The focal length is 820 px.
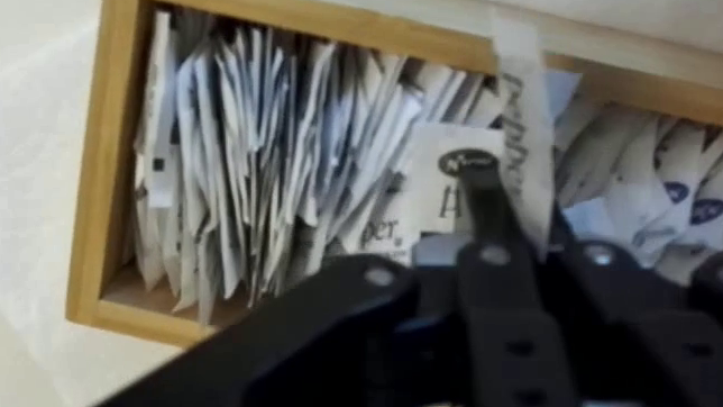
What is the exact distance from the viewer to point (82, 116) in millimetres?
245

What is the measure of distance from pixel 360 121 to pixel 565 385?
0.311 ft

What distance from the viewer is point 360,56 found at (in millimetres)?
174

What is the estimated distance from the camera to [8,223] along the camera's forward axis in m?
0.26

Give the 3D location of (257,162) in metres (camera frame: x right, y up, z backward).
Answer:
(-0.023, 0.009, -0.182)

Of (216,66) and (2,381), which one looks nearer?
(216,66)

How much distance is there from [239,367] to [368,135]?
85mm

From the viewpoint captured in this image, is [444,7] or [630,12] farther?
[630,12]

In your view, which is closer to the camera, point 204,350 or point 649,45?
point 204,350

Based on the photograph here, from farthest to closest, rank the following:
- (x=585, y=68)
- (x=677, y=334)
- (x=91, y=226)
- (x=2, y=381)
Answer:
(x=2, y=381), (x=91, y=226), (x=585, y=68), (x=677, y=334)

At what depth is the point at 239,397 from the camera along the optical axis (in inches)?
3.80

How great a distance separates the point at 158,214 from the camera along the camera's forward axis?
0.627ft

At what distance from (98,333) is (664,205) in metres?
0.18

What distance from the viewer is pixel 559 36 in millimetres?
193

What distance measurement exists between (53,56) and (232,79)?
0.295 ft

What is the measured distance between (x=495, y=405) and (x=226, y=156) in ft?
0.36

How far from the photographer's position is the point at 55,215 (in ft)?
0.84

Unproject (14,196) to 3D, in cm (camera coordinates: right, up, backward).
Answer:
(-10.9, 0.2, -25.6)

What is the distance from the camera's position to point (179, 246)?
0.19m

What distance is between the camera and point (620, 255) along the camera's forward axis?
0.13 metres

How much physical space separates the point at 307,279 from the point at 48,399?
19.8 cm

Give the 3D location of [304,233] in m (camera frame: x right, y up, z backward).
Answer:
(-0.013, -0.007, -0.189)

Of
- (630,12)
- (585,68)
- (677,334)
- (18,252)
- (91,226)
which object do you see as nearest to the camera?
(677,334)
